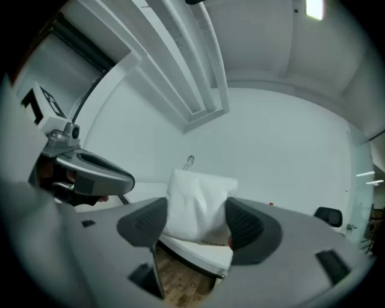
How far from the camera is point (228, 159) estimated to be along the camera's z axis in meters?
0.892

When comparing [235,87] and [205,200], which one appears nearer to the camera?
[205,200]

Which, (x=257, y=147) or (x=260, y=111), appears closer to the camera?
(x=257, y=147)

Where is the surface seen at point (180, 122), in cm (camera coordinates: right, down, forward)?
(-17.7, -39.5, 114.3)

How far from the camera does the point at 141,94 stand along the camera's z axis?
25.62 inches

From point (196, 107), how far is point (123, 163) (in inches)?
45.58

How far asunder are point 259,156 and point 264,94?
89.8 cm

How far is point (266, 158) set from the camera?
74.2cm

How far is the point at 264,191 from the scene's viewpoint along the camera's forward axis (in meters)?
0.660

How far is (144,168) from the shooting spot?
83.8 centimetres

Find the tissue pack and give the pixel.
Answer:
(198, 202)

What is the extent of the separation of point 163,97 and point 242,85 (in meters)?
1.381

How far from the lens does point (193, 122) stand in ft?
4.086

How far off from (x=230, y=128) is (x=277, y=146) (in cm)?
53.6

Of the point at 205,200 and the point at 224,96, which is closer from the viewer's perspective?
the point at 205,200

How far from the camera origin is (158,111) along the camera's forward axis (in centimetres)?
84.0

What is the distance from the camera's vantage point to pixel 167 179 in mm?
1138

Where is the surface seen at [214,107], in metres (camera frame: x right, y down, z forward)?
(0.276, -0.606, 1.126)
